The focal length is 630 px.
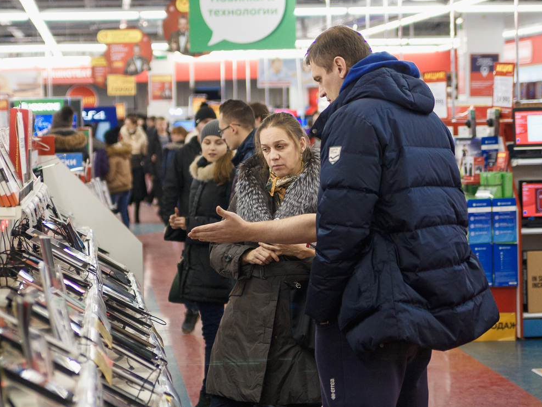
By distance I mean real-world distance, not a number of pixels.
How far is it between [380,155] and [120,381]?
3.21 ft

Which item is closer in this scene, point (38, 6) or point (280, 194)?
point (280, 194)

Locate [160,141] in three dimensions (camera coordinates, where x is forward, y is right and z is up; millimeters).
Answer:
(12848, -2262, 1260)

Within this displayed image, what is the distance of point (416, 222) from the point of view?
1758 mm

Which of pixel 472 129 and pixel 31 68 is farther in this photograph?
pixel 31 68

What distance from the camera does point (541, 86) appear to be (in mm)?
16393

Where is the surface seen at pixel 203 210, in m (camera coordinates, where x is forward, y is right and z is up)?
(3.52, -0.37, -0.04)

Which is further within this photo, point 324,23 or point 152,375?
point 324,23

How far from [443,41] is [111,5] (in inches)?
428

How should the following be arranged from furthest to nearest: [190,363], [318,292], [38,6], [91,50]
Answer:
[91,50] > [38,6] > [190,363] > [318,292]

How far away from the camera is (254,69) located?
24153 mm

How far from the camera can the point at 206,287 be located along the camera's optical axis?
3479 millimetres

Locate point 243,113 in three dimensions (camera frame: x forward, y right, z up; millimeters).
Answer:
(3377, -147, 480)

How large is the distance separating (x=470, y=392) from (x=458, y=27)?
62.5ft

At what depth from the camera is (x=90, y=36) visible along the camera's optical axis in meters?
22.8

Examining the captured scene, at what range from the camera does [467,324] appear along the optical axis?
1.84 metres

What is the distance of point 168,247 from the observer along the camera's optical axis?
29.2 ft

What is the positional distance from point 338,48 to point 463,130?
367 centimetres

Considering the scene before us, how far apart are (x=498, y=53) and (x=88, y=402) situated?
1839cm

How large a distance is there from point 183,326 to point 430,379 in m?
1.95

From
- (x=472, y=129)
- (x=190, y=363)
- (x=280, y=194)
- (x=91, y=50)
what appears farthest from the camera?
(x=91, y=50)

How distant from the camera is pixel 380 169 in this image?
1.79 m

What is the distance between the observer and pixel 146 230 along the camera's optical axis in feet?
34.8
